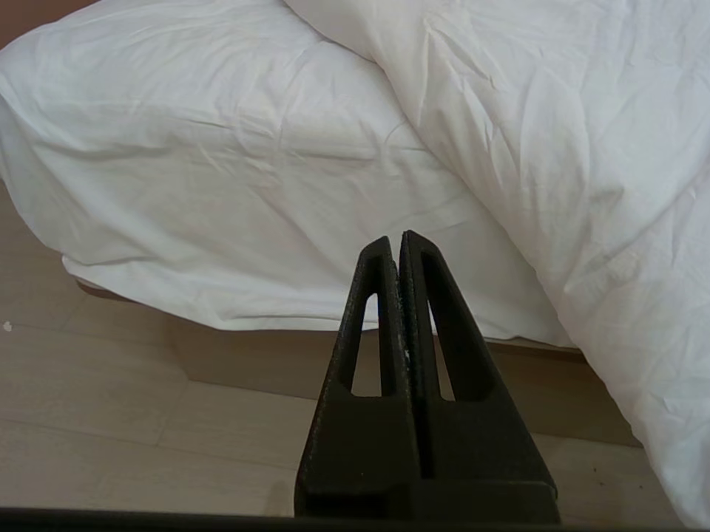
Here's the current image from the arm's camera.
Which one is more distant from the lens: the spot at pixel (186, 228) or the spot at pixel (457, 115)?
Answer: spot at pixel (186, 228)
At what distance from the camera does the spot at pixel (47, 434) appear? [centimetres] Digits only.
Answer: 79.0
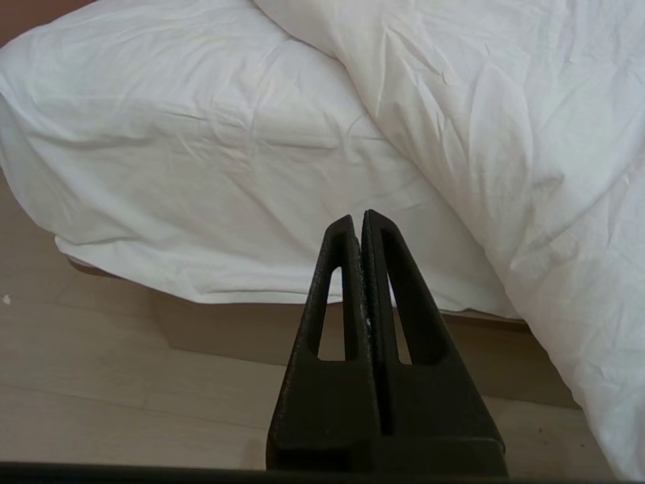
Which one is more distant from the lens: the spot at pixel (625, 216) or the spot at pixel (169, 161)?
Answer: spot at pixel (169, 161)
At what distance from the camera does the spot at pixel (261, 114) appear? [centimetres] Digits only.
Answer: 47.3
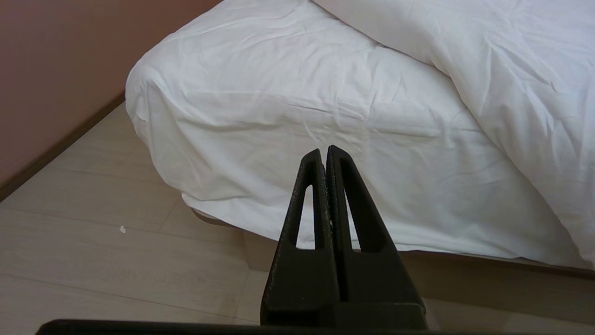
Which one is more distant from the lens: the spot at pixel (108, 177) or the spot at pixel (92, 128)?
Answer: spot at pixel (92, 128)
At what distance from the camera does the spot at pixel (39, 179) appear? [centimetres] Digits only.
Answer: 105.9
